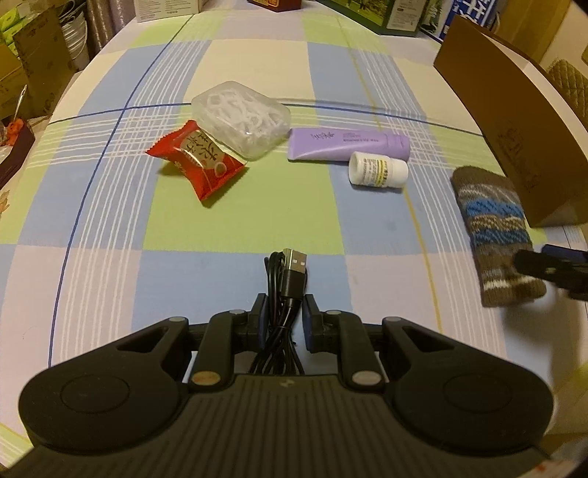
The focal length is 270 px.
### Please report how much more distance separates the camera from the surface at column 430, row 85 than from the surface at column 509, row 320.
0.157 m farther.

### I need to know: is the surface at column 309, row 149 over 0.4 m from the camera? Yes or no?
No.

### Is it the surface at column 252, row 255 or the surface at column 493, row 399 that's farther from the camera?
The surface at column 252, row 255, I'd say.

